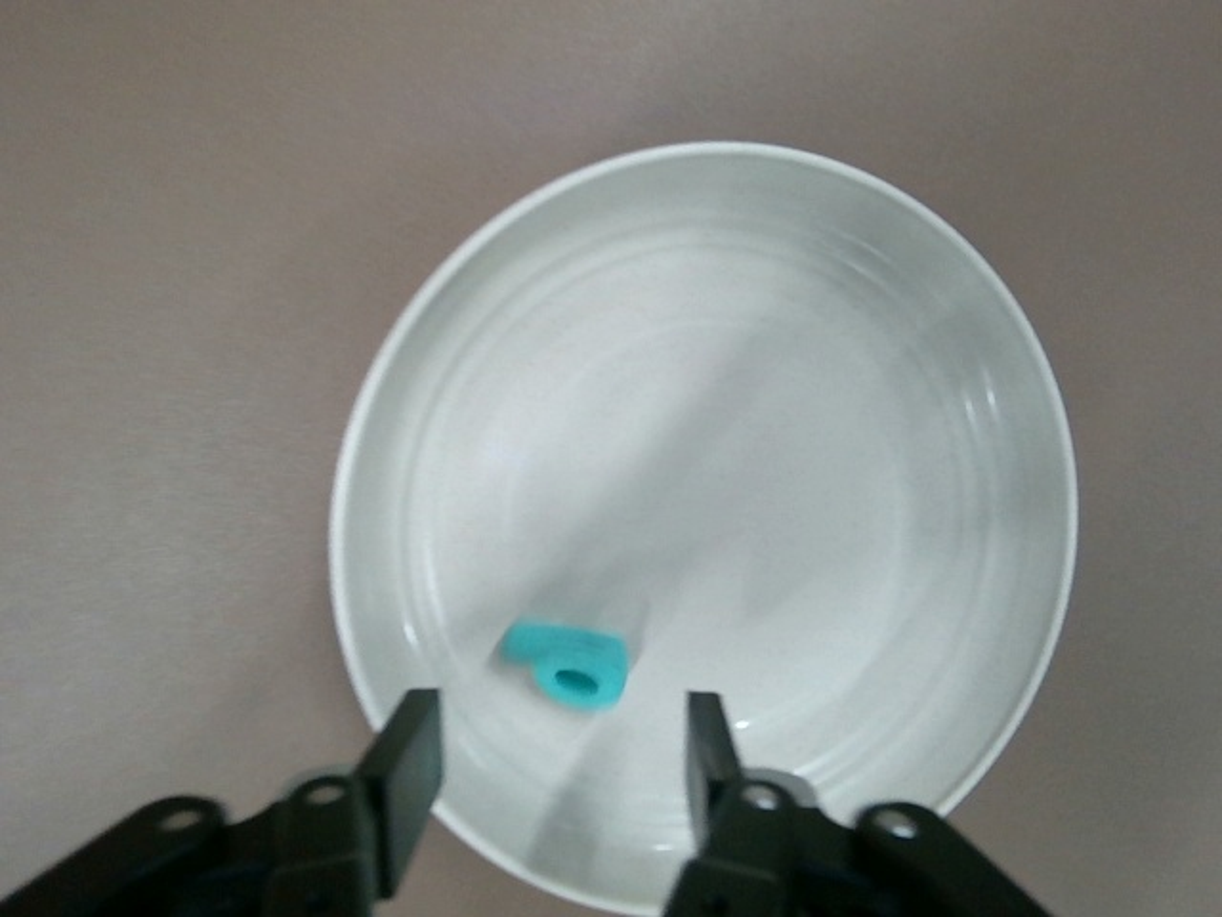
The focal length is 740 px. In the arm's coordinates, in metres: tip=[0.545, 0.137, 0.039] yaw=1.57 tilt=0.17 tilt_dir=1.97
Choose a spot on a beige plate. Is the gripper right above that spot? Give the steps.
Beige plate: at (991, 421)
Going straight down, the gripper lands at: (556, 683)
Error right in the picture ≈ 0.126 m
Error up in the picture ≈ 0.067 m
Picture right, in the arm's axes = (cos(yaw), sin(yaw)) = (cos(1.57), sin(1.57)) = (0.001, 1.000)
Picture up, in the arm's axes = (-sin(yaw), cos(yaw)) = (-1.000, 0.001)
Move = error right · picture right + error up · picture up = 0.126 · (0.001, 1.000) + 0.067 · (-1.000, 0.001) = (-0.067, 0.126) m
Goal = tip + move = (0.545, 0.137) + (-0.067, 0.126) = (0.478, 0.263) m
Length of the move = √((-0.067)² + 0.126²) = 0.143 m
Lined up (within 0.02 m)? 0.143 ≥ 0.02, so no
